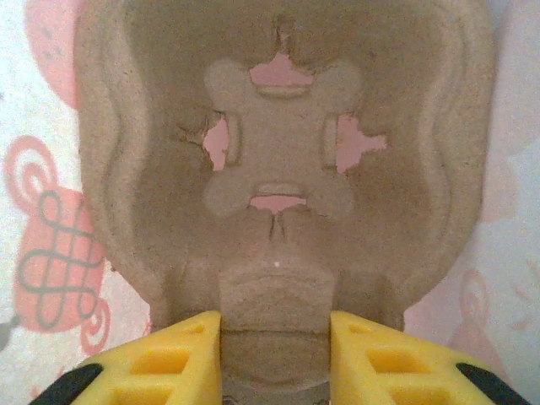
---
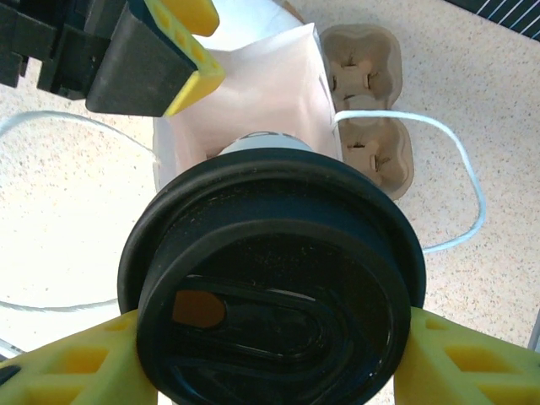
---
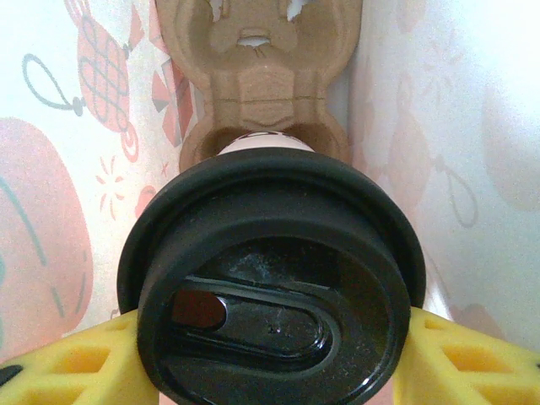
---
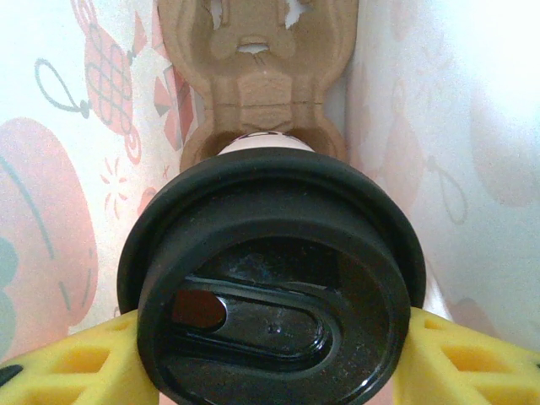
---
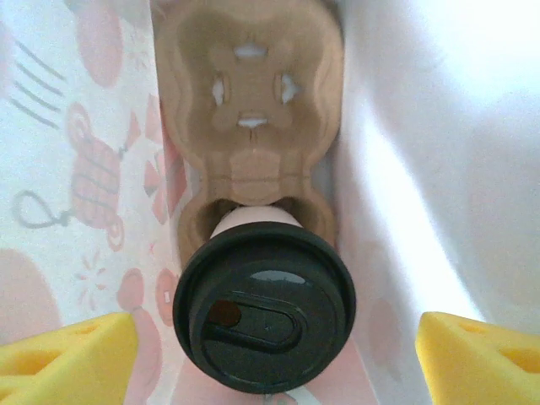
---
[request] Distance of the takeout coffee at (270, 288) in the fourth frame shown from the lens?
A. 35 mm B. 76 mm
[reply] B
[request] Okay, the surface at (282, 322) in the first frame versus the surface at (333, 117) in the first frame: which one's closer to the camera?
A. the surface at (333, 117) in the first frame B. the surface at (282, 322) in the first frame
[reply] B
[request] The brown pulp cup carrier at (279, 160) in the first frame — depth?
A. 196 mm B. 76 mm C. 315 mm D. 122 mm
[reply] D
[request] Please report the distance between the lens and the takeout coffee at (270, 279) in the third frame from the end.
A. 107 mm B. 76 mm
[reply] B
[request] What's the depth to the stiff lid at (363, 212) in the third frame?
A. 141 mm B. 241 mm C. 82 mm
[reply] C
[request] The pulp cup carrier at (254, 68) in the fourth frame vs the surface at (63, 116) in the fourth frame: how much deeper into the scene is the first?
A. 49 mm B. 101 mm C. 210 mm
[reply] B
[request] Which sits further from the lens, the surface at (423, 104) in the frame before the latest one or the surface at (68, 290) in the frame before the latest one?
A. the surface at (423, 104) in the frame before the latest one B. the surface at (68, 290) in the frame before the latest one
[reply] A
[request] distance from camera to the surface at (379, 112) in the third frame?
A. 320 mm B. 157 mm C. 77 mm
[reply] B
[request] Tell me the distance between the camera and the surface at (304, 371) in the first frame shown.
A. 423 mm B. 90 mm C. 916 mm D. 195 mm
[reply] B
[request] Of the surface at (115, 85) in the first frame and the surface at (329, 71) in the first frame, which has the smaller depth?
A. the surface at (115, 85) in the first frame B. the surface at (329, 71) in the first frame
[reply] A
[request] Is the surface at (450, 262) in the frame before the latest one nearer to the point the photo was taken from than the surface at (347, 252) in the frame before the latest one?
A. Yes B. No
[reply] B
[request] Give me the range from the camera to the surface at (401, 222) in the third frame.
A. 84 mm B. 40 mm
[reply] A
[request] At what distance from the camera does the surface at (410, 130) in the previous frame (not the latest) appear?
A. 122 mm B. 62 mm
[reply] A
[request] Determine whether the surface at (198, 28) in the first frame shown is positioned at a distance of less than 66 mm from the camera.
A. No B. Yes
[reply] A
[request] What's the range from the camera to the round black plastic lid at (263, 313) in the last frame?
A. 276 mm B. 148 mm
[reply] B
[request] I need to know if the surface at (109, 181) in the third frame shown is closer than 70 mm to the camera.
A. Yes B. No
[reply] B
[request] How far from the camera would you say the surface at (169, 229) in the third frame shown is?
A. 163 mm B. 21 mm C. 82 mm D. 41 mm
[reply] C
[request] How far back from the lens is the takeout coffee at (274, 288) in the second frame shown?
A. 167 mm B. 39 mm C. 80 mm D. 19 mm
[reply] C
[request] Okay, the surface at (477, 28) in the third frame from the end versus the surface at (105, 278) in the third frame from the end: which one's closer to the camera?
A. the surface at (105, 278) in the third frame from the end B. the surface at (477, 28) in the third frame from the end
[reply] B
